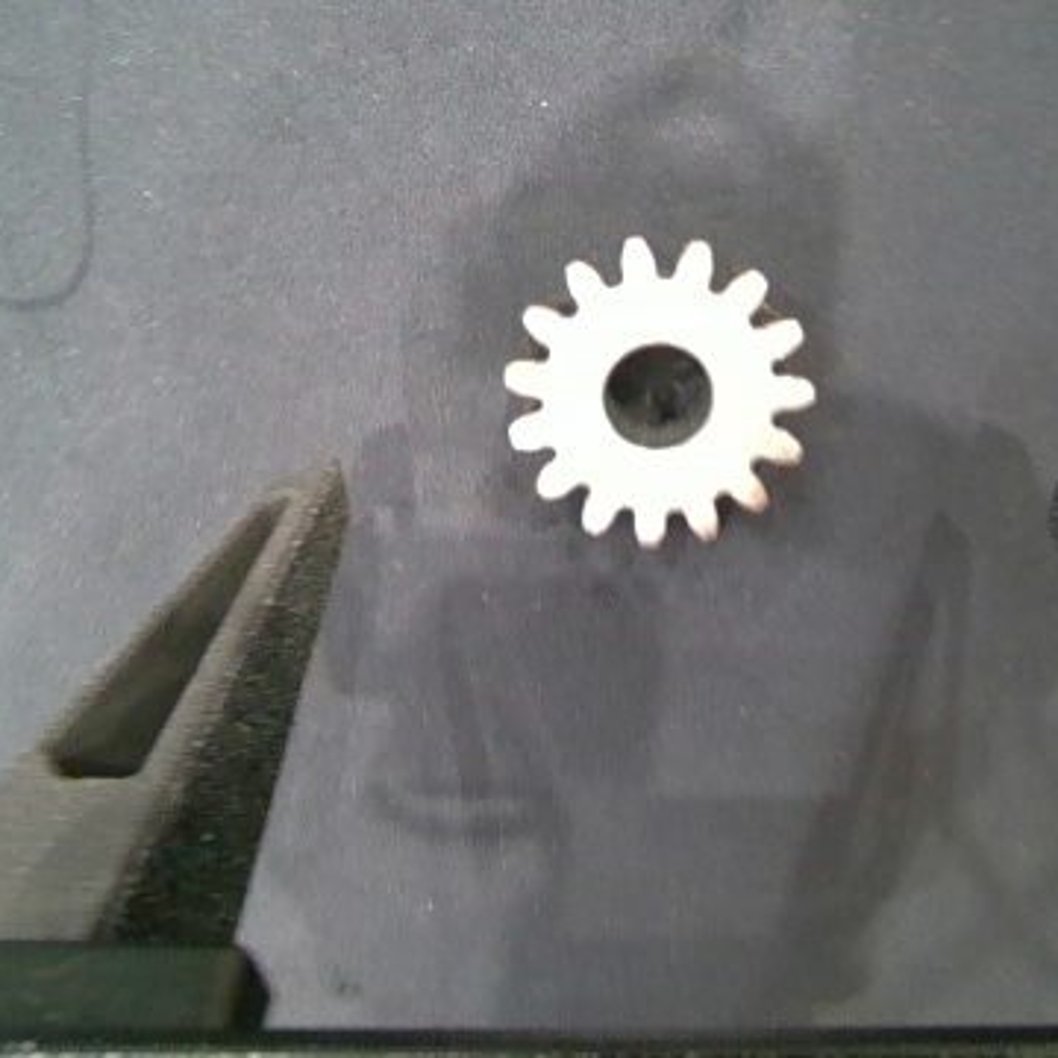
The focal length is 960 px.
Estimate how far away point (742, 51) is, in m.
0.140
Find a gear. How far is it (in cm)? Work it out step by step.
Pixel: (662, 310)
Edges: (518, 393), (812, 393)
Size in the image = 812 - 518 = 294 px
Real size ~ 4.0 cm
Distance = focal length * real size / size in the image = 960 * 4.0 / 294 = 13.1 cm
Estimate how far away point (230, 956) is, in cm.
6.3
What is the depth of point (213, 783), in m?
0.082
